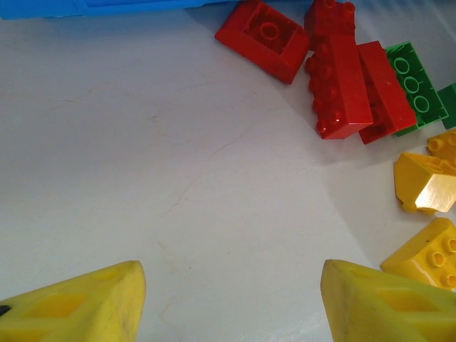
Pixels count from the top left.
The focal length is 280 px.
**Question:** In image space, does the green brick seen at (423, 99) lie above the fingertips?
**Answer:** Yes

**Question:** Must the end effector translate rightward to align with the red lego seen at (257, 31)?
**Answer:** Yes

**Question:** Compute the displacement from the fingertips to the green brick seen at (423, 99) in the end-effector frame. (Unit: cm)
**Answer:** Right: 13.9 centimetres, up: 3.1 centimetres, forward: 13.5 centimetres

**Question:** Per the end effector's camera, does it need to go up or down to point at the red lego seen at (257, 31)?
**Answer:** Up

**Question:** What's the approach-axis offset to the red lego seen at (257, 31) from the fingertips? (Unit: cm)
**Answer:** About 13.8 centimetres

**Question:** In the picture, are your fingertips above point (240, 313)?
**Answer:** Yes

